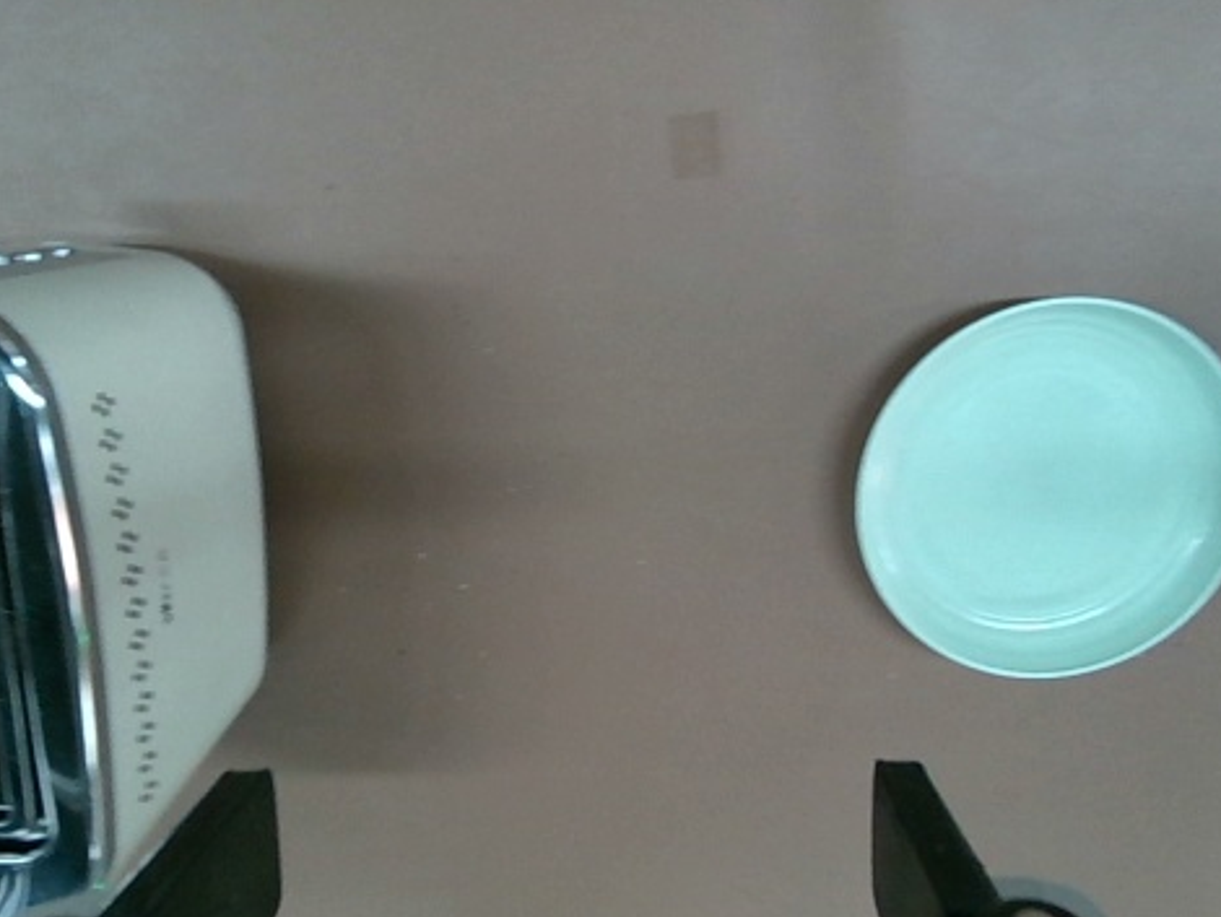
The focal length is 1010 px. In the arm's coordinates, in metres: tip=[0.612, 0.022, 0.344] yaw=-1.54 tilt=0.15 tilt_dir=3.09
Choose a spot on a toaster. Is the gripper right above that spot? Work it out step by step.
Toaster: at (40, 552)
Going straight down, the gripper lands at: (632, 364)
Gap right in the image ≈ -0.196 m
Gap up in the image ≈ -0.024 m
Image right, in the arm's axes = (cos(yaw), sin(yaw)) = (cos(-1.54), sin(-1.54)) = (0.031, -1.000)
Image up, in the arm's axes = (-sin(yaw), cos(yaw)) = (1.000, 0.031)
Move = gap right × image right + gap up × image up = -0.196 × (0.031, -1.000) + (-0.024) × (1.000, 0.031) = (-0.030, 0.195) m
New position = tip + move = (0.612, 0.022) + (-0.030, 0.195) = (0.582, 0.217) m
Distance to move = √((-0.030)² + 0.195²) = 0.197 m
Lined up (within 0.02 m)? 0.197 ≥ 0.02, so no
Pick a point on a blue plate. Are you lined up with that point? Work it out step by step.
Blue plate: at (1061, 476)
Going straight down, the gripper lands at: (632, 364)
Gap right in the image ≈ 0.218 m
Gap up in the image ≈ -0.062 m
Image right, in the arm's axes = (cos(yaw), sin(yaw)) = (cos(-1.54), sin(-1.54)) = (0.031, -1.000)
Image up, in the arm's axes = (-sin(yaw), cos(yaw)) = (1.000, 0.031)
Move = gap right × image right + gap up × image up = 0.218 × (0.031, -1.000) + (-0.062) × (1.000, 0.031) = (-0.055, -0.220) m
New position = tip + move = (0.612, 0.022) + (-0.055, -0.220) = (0.557, -0.198) m
Distance to move = √((-0.055)² + (-0.220)²) = 0.227 m
Lined up (within 0.02 m)? 0.227 ≥ 0.02, so no
